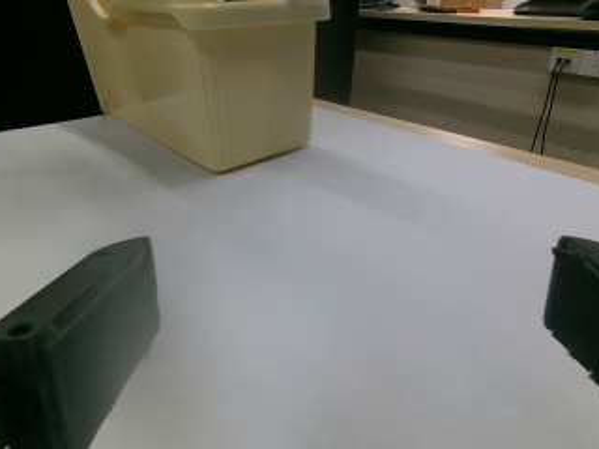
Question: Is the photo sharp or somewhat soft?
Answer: The photo is somewhat soft and grainy, with little fine detail.

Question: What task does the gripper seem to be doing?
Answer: No clear task; the gripper is open and empty

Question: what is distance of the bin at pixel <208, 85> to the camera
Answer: approx. 14.2 in

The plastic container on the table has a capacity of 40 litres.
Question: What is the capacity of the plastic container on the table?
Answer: 40 litres

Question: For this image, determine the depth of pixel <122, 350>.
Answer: approx. 3.0 in

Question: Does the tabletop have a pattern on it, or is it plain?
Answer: The tabletop is plain, with no obvious pattern.

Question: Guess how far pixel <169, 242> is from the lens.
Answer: approx. 12.1 in

